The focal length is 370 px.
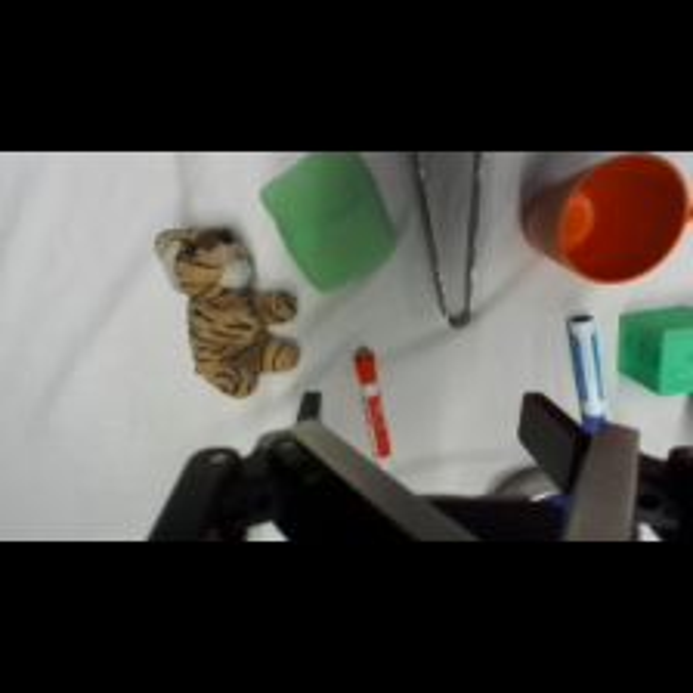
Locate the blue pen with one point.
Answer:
[586,369]

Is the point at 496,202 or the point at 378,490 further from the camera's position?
the point at 496,202

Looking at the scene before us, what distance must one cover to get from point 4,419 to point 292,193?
1.211ft

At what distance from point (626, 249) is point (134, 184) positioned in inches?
15.37

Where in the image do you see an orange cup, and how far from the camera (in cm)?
(611,218), 29.3 cm

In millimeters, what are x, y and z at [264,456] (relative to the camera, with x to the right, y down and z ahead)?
(-24, 31, 109)

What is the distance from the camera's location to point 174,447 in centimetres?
38.6

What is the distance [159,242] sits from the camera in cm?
30.0

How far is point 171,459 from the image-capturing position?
390mm

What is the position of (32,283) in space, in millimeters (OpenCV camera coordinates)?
(-285, -62, 338)

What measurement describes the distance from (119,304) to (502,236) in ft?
1.137

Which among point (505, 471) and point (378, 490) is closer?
point (378, 490)

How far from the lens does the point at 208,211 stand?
0.318m

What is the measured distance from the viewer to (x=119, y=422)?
1.241ft

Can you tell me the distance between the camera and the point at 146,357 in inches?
14.06

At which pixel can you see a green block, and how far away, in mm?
(657, 348), 304 mm

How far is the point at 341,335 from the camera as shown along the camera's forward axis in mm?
348

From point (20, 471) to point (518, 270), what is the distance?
539 mm

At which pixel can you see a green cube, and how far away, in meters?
(329, 218), 0.307 meters

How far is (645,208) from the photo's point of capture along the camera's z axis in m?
0.266

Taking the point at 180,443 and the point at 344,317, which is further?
the point at 180,443

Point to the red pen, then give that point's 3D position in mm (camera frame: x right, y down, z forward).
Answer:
(372, 403), at (24, 50, 356)

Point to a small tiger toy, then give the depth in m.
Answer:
(224, 310), 0.277 m
